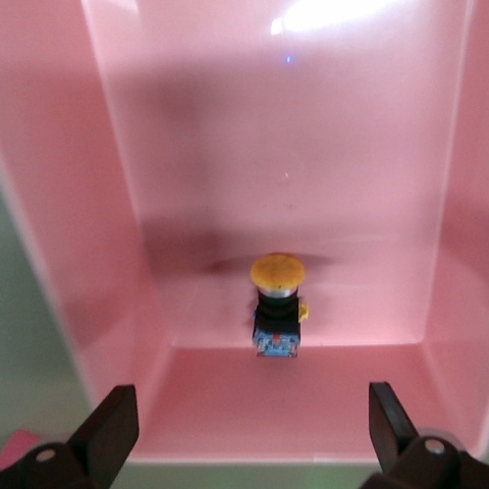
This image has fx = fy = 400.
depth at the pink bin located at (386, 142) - 0.255 m
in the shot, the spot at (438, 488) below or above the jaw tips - below
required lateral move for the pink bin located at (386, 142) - right
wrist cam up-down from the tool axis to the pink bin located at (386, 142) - 0.116 m up
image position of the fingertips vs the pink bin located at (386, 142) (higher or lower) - lower
